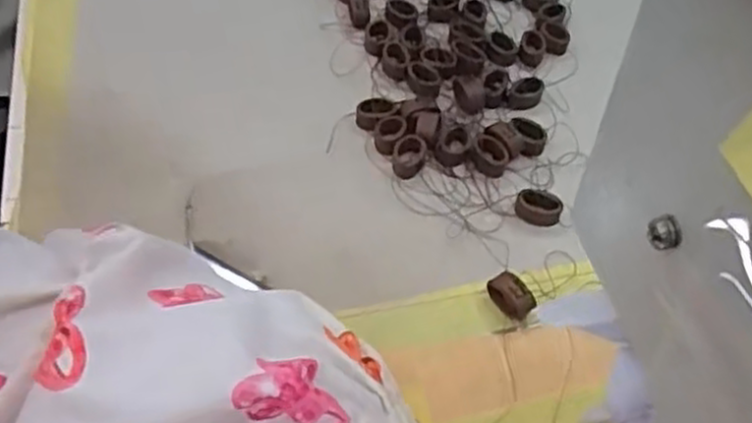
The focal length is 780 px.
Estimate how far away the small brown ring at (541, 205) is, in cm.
35.9
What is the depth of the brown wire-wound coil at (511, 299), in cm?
32.5
